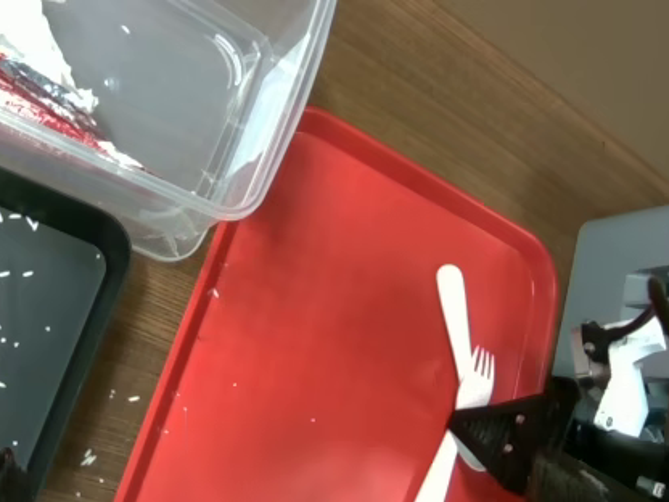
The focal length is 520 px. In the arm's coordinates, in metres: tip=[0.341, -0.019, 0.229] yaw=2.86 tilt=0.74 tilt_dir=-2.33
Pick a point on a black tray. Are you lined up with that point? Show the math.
Black tray: pixel (76, 251)
Where the gripper would land, going straight down: (122, 415)
Offset right in the picture ≈ -0.034 m
Offset up in the picture ≈ 0.096 m
Picture right, in the arm's axes = (cos(yaw), sin(yaw)) = (cos(2.86), sin(2.86)) = (-0.961, 0.278)
Picture up, in the arm's axes = (-sin(yaw), cos(yaw)) = (-0.278, -0.961)
Move = offset right · picture right + offset up · picture up = -0.034 · (-0.961, 0.278) + 0.096 · (-0.278, -0.961) = (0.006, -0.102) m
New position = tip + move = (0.341, -0.019) + (0.006, -0.102) = (0.347, -0.121) m
Length of the move = √(0.006² + (-0.102)²) = 0.102 m
Lined up (within 0.02 m)? 0.102 ≥ 0.02, so no
